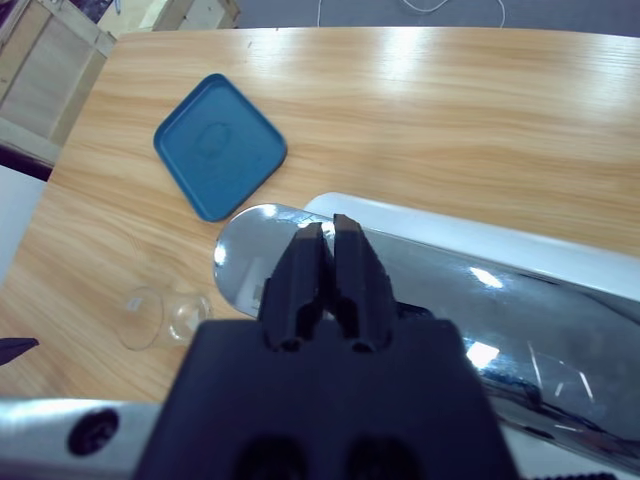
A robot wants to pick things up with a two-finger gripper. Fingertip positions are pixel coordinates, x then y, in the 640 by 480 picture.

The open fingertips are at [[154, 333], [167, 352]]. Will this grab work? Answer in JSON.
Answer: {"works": true}

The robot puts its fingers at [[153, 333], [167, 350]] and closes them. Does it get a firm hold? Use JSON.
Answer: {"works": true}

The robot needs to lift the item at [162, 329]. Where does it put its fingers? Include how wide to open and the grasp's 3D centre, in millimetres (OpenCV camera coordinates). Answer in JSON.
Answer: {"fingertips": [[150, 332], [171, 351]], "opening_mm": 48, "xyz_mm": [-225, 119, 400]}

